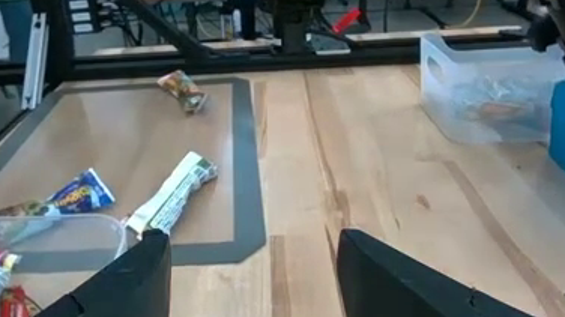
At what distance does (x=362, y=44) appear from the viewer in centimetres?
78.5

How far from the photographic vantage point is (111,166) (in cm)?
48.6

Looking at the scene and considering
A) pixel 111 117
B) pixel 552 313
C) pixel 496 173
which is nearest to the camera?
pixel 552 313

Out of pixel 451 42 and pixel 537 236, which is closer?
pixel 537 236

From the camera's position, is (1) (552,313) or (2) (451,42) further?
(2) (451,42)

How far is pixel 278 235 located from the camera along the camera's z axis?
38.3 centimetres

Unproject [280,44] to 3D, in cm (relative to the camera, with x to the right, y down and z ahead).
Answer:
(-0.6, -18.0, 78.4)

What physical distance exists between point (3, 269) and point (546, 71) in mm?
475

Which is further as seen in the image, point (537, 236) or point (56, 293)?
point (537, 236)

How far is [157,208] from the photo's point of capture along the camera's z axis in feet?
1.233

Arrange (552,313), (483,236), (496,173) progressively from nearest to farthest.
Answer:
(552,313), (483,236), (496,173)

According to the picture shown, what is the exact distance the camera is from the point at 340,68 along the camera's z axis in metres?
0.754

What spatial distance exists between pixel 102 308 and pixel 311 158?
0.435 meters

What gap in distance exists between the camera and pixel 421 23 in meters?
4.767

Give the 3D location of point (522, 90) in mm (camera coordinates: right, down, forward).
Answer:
(220, -62, 487)

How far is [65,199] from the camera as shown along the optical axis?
0.390 meters

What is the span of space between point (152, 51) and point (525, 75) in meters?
0.555

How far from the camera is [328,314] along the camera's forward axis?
309 millimetres

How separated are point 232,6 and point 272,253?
144.8 centimetres

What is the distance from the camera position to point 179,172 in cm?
42.2

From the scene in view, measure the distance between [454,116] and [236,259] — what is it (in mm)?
280

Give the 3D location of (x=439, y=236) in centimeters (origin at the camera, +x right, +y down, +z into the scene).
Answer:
(11.6, 5.9, 38.2)

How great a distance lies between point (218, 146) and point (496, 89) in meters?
0.275
